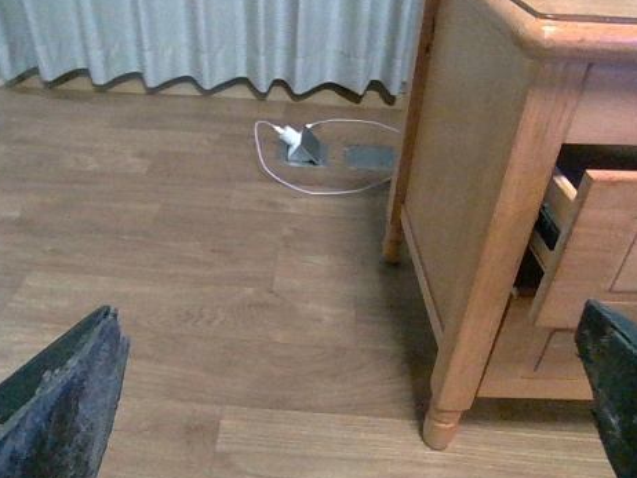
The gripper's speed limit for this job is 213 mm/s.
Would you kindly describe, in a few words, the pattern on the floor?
Wood-grain planks
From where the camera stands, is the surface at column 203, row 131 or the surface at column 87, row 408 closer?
The surface at column 87, row 408
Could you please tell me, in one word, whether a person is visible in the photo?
No
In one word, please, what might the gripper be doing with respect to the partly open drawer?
Closing
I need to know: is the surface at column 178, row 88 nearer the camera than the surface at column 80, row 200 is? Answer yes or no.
No
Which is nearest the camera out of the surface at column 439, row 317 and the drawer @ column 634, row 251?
The drawer @ column 634, row 251
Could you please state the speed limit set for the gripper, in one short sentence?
The gripper's speed limit is 213 mm/s.
